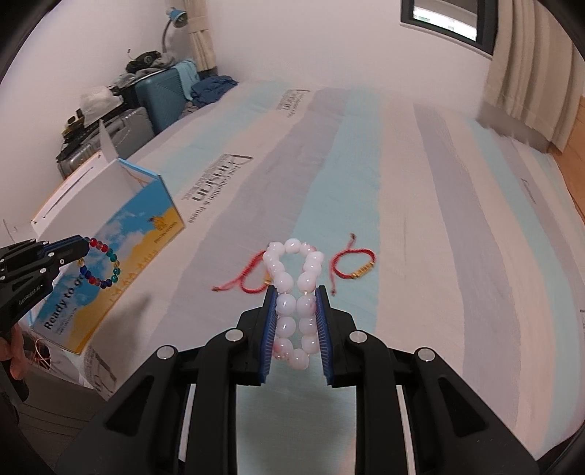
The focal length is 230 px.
measured depth of the point at (x=108, y=266) = 25.4 centimetres.
distance from camera to the point at (x=331, y=236) = 37.4 centimetres.
camera depth of the point at (x=123, y=185) = 40.8 centimetres.
the point at (x=324, y=145) z distance from camera = 59.7 centimetres.
depth reading for the point at (x=106, y=243) = 24.0 centimetres.
straight-line distance the point at (x=324, y=145) to the point at (x=331, y=236) = 34.3 centimetres.
greater camera distance (the point at (x=292, y=384), the point at (x=195, y=89)) = The point at (x=195, y=89).
the point at (x=292, y=384) to the point at (x=123, y=185) dist = 53.8 centimetres.
